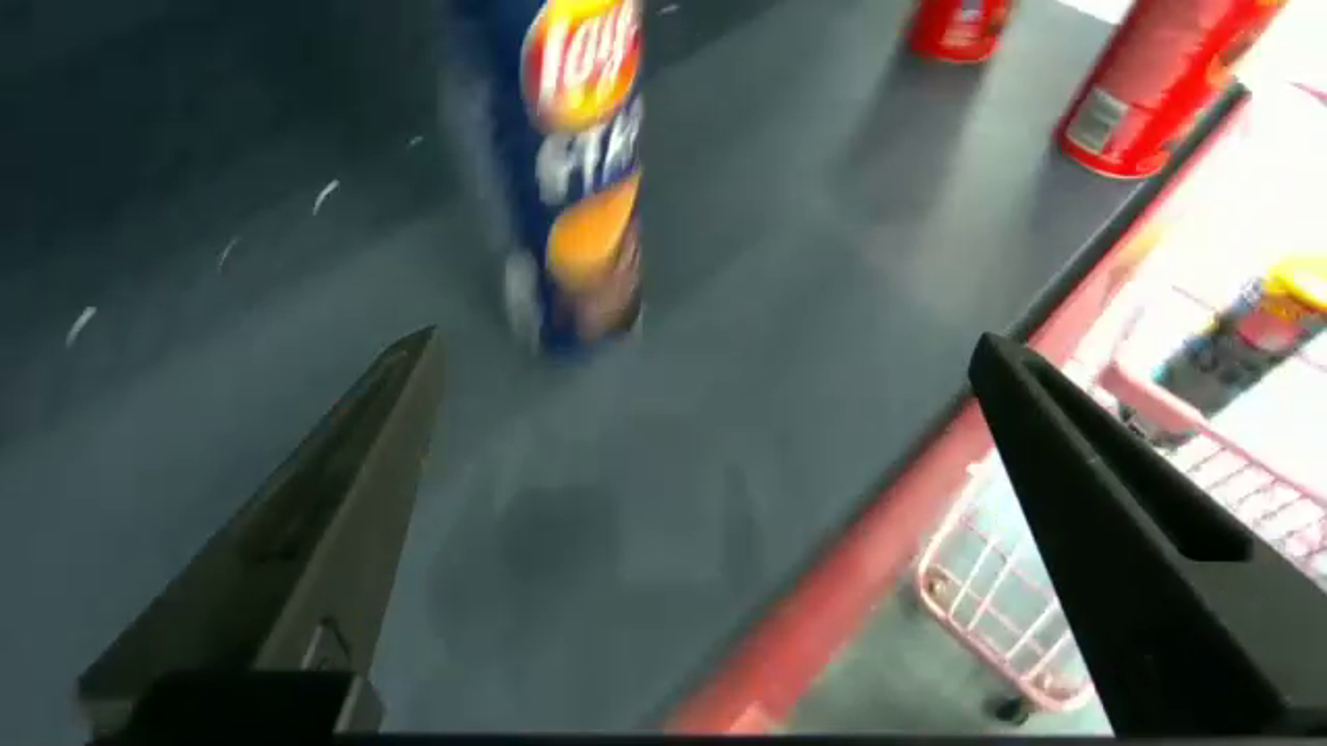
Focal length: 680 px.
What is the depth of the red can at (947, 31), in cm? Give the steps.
True size ≈ 5.9 cm
Endpoints: (911, 31), (1002, 31)
Size in pixels = 1002 − 911 = 91 px
Depth = focal length × true size / size in pixels = 680 × 5.9 / 91 = 44.1 cm
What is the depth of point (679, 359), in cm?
33.6
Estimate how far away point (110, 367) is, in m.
0.324
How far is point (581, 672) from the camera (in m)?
0.259
